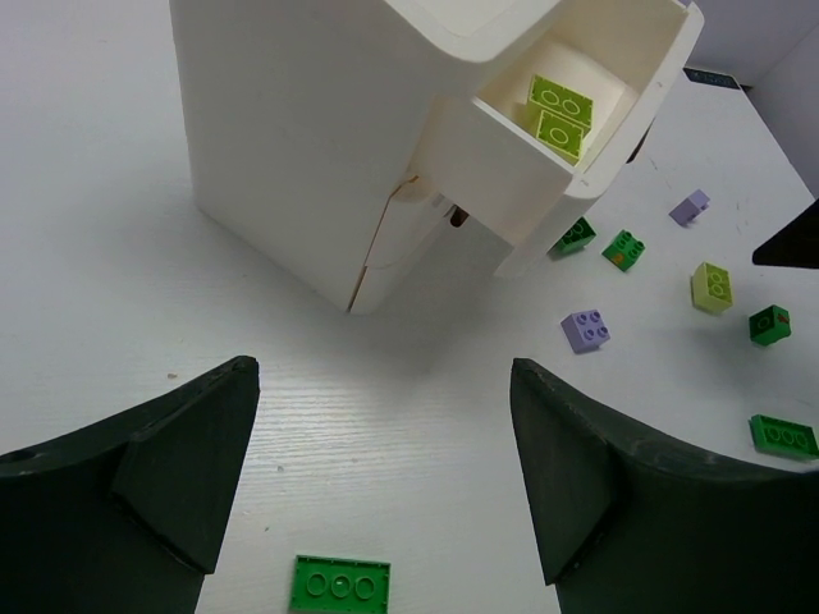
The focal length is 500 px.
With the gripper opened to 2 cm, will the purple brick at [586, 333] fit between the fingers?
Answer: no
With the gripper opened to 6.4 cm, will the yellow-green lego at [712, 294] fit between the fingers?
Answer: yes
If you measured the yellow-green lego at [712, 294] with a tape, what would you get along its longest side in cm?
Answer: 5.8
